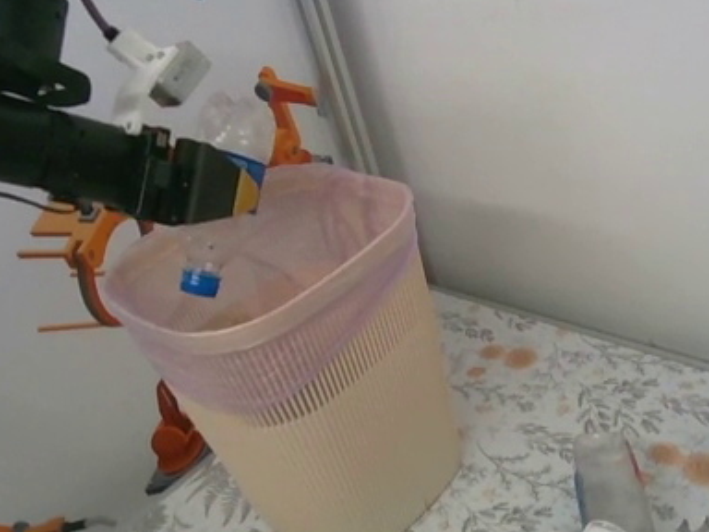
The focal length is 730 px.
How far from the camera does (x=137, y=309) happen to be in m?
0.672

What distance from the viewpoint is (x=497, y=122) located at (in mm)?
877

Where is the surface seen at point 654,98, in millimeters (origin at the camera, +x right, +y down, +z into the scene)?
(292, -162, 703)

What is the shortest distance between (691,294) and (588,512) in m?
0.307

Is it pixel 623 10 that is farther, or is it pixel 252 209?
pixel 623 10

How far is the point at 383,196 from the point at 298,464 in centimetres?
24.5

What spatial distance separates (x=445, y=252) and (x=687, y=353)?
385 millimetres

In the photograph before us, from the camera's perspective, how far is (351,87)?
980 millimetres

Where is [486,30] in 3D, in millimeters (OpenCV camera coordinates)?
(147, -260, 820)

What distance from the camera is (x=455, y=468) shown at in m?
0.739

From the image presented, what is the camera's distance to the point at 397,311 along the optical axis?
618 mm

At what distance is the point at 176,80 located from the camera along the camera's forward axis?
0.536 meters

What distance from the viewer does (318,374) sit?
22.30 inches

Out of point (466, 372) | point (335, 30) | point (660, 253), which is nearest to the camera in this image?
point (660, 253)

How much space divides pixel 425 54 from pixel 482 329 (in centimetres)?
35.2

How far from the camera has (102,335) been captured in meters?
0.843

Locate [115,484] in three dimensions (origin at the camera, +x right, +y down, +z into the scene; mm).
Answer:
(-293, 269, 889)

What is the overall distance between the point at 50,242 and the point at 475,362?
49.8cm

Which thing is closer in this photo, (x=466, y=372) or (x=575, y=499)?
(x=575, y=499)

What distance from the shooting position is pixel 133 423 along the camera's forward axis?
0.890 metres

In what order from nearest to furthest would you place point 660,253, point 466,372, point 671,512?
point 671,512 → point 660,253 → point 466,372

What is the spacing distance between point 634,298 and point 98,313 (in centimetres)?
62.0
